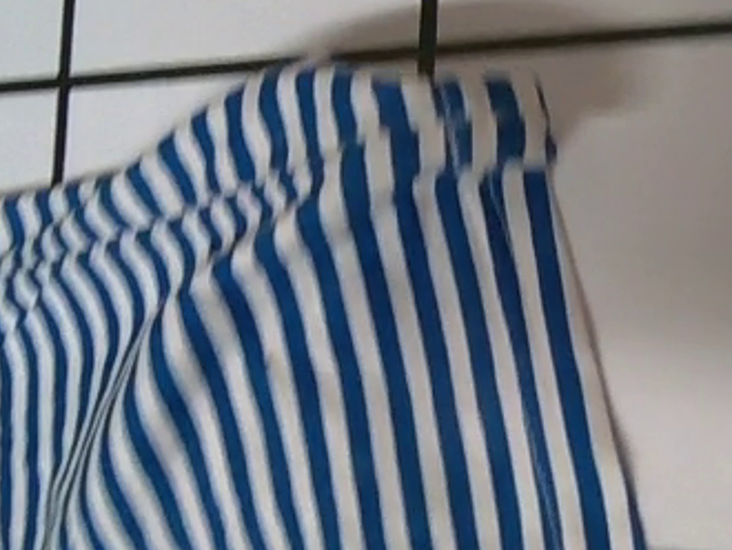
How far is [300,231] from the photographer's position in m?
0.195

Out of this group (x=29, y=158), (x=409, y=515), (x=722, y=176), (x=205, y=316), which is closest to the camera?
(x=722, y=176)

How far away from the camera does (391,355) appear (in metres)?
0.183

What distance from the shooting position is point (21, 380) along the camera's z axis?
230 millimetres

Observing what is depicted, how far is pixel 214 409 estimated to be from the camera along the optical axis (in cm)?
20.2

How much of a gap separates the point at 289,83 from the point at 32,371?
3.86 inches

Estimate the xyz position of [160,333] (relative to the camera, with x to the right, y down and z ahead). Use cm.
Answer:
(-4.7, 1.4, 21.1)

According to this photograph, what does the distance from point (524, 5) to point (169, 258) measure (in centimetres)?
9.9

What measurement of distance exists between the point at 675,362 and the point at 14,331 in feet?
0.537

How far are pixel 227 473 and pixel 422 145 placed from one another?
8.4cm

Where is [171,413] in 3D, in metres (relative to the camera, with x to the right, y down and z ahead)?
(-0.044, 0.032, 0.207)

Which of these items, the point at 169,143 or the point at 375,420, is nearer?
the point at 375,420

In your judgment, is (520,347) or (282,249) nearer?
(520,347)

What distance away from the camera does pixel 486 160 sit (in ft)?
0.579

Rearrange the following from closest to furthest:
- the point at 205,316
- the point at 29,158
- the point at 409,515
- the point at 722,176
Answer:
the point at 722,176
the point at 409,515
the point at 205,316
the point at 29,158

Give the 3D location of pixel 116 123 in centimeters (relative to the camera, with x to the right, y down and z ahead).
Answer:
(-5.9, -3.7, 22.3)

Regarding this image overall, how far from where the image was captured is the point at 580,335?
16.4 cm

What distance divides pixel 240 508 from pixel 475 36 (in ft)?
0.372

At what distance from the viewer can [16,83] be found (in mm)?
240

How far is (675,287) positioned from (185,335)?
111 millimetres

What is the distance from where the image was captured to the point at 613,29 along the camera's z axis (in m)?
0.167

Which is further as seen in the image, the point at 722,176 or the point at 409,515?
the point at 409,515

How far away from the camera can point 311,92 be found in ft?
0.640
